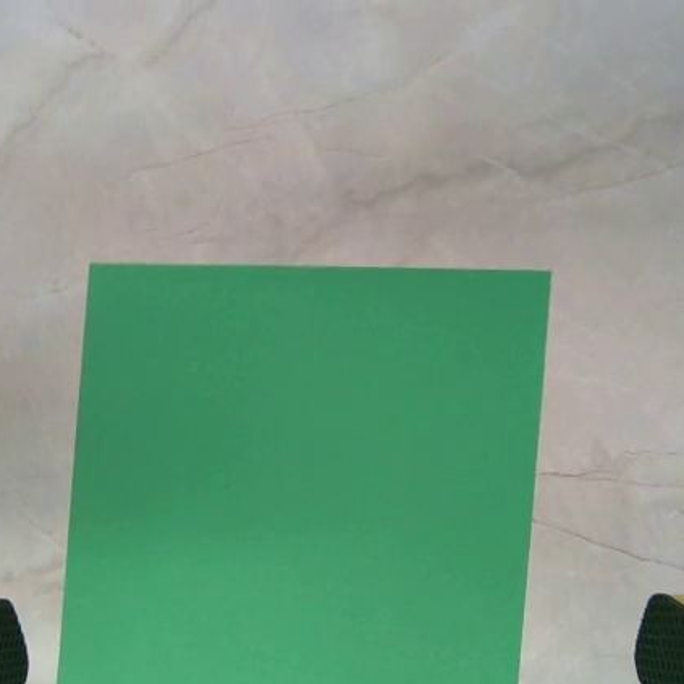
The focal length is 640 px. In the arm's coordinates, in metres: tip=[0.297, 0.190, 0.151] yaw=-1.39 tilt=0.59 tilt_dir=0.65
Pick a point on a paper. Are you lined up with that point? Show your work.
Paper: at (303, 502)
Spot straight below the gripper: (444, 509)
Offset right in the picture ≈ -0.054 m
Offset up in the picture ≈ 0.002 m
Picture right, in the arm's axes = (cos(yaw), sin(yaw)) = (cos(-1.39), sin(-1.39)) = (0.180, -0.984)
Picture up, in the arm's axes = (-sin(yaw), cos(yaw)) = (0.984, 0.180)
Move = offset right * picture right + offset up * picture up = -0.054 * (0.180, -0.984) + 0.002 * (0.984, 0.180) = (-0.008, 0.053) m
Target = tip + move = (0.297, 0.190) + (-0.008, 0.053) = (0.289, 0.243) m
Length of the move = sqrt((-0.008)^2 + 0.053^2) = 0.054 m
Lined up (within 0.02 m)? 0.054 >= 0.02, so no
